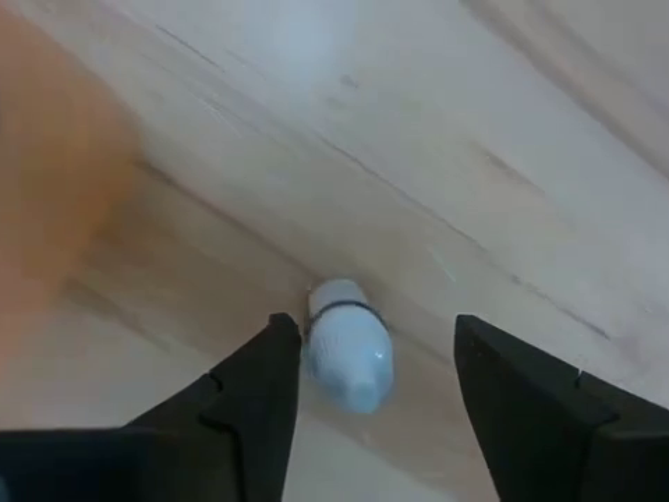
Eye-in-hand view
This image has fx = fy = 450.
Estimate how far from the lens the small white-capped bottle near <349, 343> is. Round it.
About 4 inches from the camera.
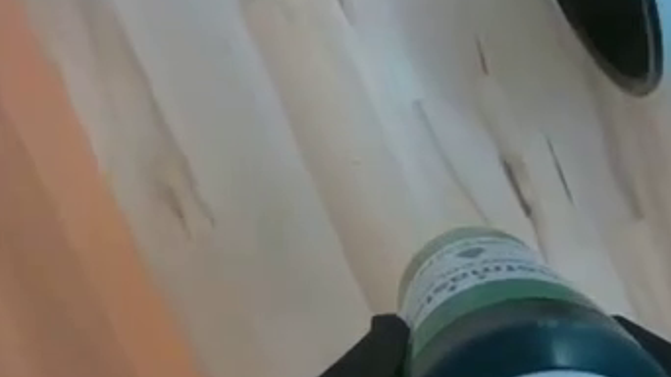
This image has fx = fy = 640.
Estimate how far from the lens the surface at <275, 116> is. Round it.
About 11 inches from the camera.
